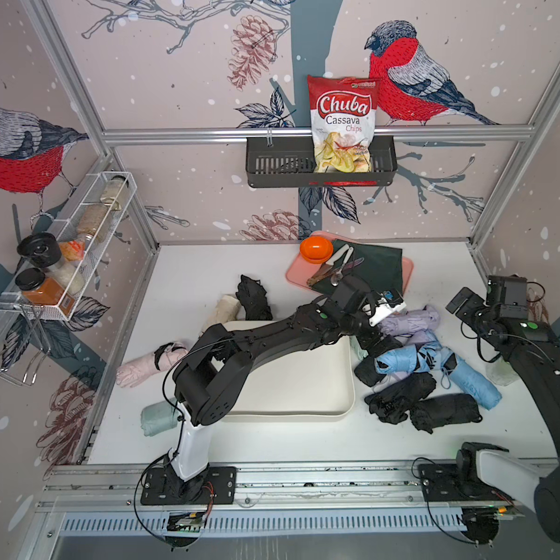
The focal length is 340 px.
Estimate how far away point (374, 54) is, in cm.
83.4
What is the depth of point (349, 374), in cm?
89.3
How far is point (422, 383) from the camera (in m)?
0.84
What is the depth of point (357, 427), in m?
0.83
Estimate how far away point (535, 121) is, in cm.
91.8
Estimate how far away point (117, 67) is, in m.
0.83
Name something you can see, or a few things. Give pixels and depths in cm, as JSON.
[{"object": "gold handled knife", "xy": [328, 265], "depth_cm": 115.6}, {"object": "orange spice jar", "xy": [35, 287], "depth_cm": 60.1}, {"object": "black lid spice jar", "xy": [42, 249], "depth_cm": 62.9}, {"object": "orange plastic bowl", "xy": [313, 249], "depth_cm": 115.2}, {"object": "Chuba cassava chips bag", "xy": [342, 109], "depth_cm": 82.7}, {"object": "white wire spice rack", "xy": [50, 281], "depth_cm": 63.2}]
